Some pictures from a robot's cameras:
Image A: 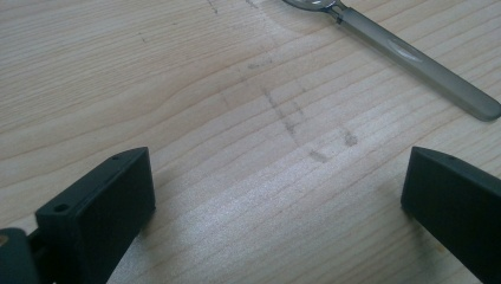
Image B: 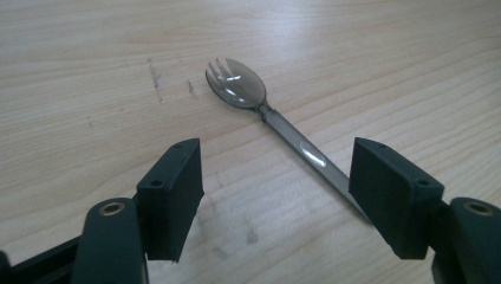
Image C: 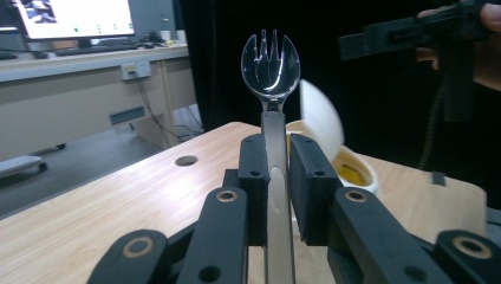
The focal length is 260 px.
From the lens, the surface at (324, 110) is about 21.0 cm away.
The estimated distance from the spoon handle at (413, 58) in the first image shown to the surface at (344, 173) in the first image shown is 7.0 cm.
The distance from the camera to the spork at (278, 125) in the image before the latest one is 15.5 cm.
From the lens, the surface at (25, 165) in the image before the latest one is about 13.7 cm away.
